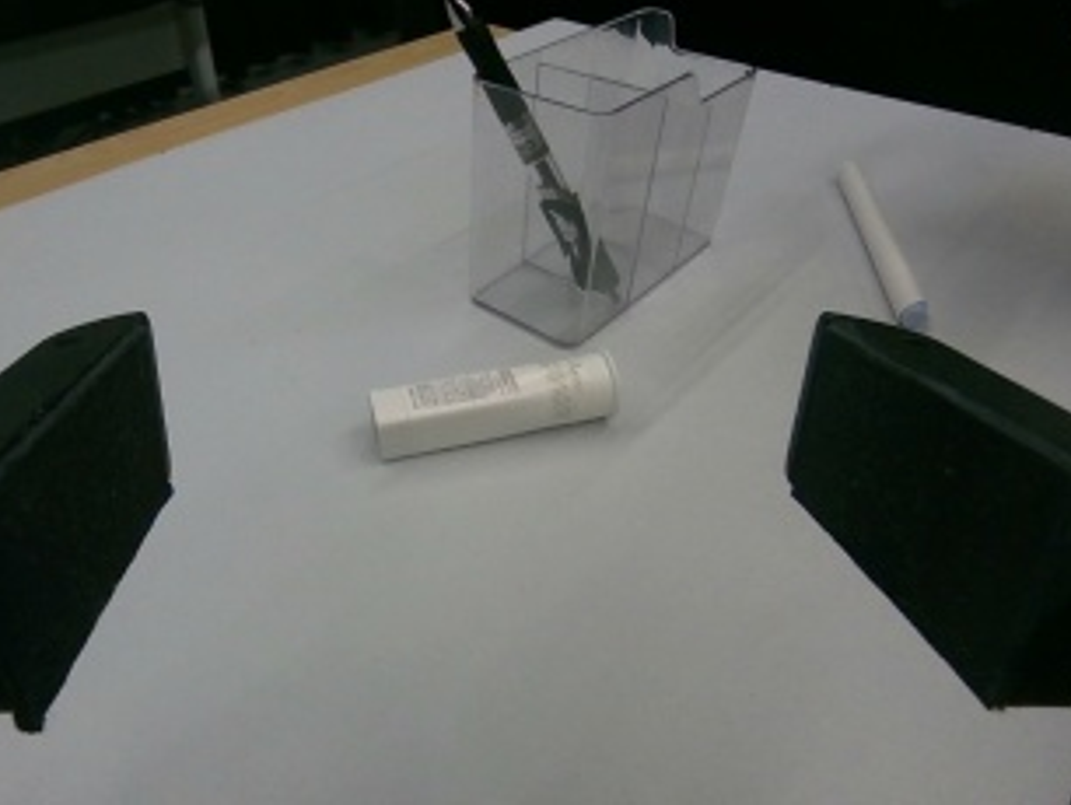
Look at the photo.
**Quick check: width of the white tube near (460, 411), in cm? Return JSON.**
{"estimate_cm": 2.3}

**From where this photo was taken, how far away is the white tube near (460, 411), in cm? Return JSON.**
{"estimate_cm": 26.7}

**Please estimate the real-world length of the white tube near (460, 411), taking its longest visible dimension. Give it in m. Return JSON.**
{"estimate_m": 0.088}

